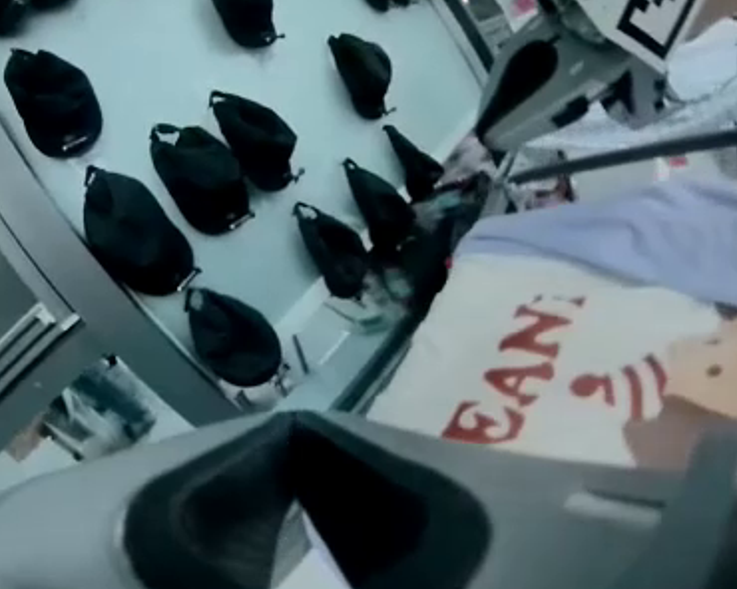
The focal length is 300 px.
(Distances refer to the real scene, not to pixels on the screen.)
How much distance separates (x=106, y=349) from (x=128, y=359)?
4.0 centimetres

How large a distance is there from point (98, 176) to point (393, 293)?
897 millimetres

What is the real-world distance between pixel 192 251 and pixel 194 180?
0.149 metres

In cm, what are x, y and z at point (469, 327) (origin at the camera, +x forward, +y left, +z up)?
(26.9, -8.7, -2.9)

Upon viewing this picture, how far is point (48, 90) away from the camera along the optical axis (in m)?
0.249

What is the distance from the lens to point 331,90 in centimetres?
70.5

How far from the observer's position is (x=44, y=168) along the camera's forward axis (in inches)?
11.89

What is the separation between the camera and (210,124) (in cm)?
50.3

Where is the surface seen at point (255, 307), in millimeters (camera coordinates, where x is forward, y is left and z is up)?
(610, 236, -31)

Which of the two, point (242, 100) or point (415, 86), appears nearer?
point (242, 100)

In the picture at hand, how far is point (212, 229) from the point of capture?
1.709 ft

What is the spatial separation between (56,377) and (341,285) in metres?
0.586

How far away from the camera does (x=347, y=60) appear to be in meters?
0.663

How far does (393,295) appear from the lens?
3.437ft

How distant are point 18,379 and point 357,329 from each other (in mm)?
895

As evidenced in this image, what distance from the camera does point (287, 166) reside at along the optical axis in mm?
577

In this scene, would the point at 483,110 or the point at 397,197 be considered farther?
the point at 397,197

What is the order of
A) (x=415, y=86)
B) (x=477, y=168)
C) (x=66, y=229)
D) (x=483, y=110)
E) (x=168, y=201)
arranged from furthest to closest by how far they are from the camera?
(x=477, y=168) → (x=415, y=86) → (x=168, y=201) → (x=66, y=229) → (x=483, y=110)

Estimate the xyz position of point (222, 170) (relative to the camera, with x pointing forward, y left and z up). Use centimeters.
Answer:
(44.5, 24.4, 21.5)

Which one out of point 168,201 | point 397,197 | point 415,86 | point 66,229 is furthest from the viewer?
point 415,86

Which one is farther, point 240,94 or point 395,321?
point 395,321

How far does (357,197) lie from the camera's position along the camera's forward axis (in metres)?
0.744

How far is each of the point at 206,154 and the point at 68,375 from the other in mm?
442
